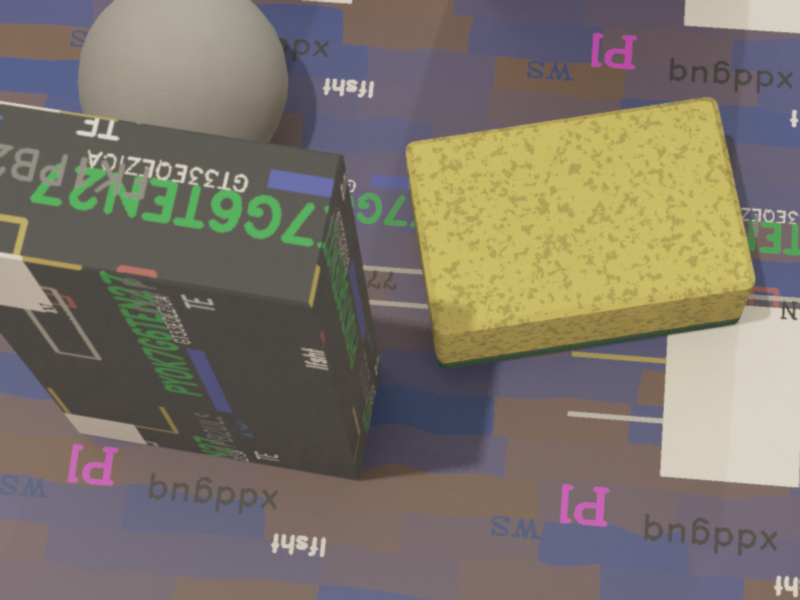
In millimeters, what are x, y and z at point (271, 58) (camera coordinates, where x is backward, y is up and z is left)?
(-613, 75, 40)

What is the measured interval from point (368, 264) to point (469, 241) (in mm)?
52

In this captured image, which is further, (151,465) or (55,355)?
(151,465)

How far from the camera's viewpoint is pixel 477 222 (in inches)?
23.70

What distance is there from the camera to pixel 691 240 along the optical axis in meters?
0.597

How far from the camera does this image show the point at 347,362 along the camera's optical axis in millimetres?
537

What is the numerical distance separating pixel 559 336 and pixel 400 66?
0.115 meters

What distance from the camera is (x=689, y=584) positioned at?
23.82 inches

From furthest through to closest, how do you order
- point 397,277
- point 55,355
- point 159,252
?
point 397,277 → point 55,355 → point 159,252

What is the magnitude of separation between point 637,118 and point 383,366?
113 millimetres

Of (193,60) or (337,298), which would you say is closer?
(337,298)

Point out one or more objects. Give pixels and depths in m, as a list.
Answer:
- ball [186, 67]: 0.595 m
- sponge [578, 232]: 0.600 m

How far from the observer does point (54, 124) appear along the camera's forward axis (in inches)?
18.30

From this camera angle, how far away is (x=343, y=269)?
0.495m

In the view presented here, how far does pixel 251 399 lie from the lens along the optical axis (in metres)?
0.543

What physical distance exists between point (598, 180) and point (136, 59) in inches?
5.74

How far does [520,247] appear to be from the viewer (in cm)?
59.9

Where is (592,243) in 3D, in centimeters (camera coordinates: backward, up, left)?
(-59.8, 1.7, -5.9)
